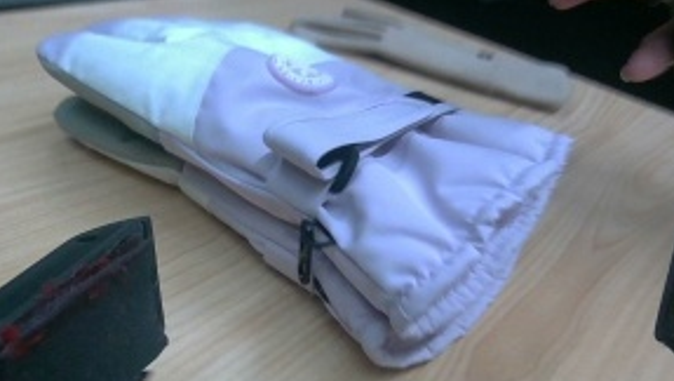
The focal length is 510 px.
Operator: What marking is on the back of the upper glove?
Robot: It has a raised, rounded pinkish badge with a pale design on it.
Operator: Depth estimate for the cuffs at (x=452, y=257), please. Answer in a sentence.
Robot: The distance between the lens and the cuffs at (x=452, y=257) is 166 millimeters.
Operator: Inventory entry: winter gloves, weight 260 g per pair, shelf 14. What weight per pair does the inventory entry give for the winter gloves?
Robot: 260 g per pair
Operator: How much distance separates the camera from pixel (x=139, y=184)? Answer in a sentence.
Robot: Pixel (x=139, y=184) is at a depth of 262 millimeters.
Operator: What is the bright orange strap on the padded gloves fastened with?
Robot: The strap on the gloves isn't bright orange; it is pale lavender, with black fastening parts.
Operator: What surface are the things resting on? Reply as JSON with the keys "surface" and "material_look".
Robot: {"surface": "tabletop", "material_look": "light wood grain"}
Operator: In three-dimensional space, how far apart are pixel (x=22, y=288) and the cuffs at (x=452, y=257)? Answer in a sentence.
Robot: The 3D distance between pixel (x=22, y=288) and the cuffs at (x=452, y=257) comes to 128 millimeters.
